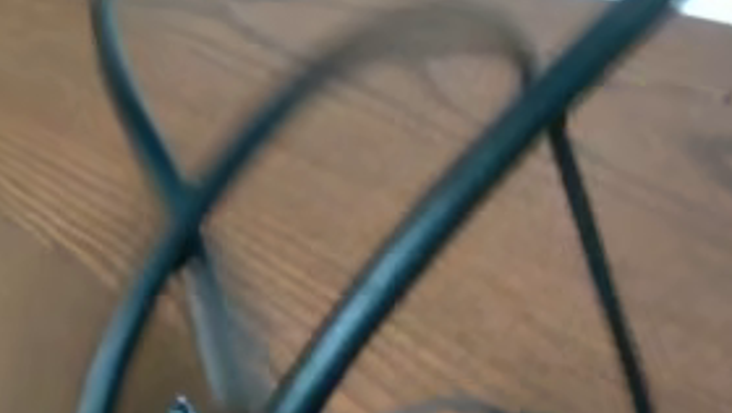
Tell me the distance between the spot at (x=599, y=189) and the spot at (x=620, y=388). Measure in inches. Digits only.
4.8

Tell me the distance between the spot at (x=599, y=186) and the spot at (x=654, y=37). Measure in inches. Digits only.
4.8

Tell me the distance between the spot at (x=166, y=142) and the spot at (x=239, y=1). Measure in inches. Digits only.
6.1

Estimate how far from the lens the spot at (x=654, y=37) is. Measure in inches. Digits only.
22.6

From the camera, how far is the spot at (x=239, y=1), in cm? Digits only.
69.0

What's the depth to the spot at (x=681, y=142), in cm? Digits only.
52.7

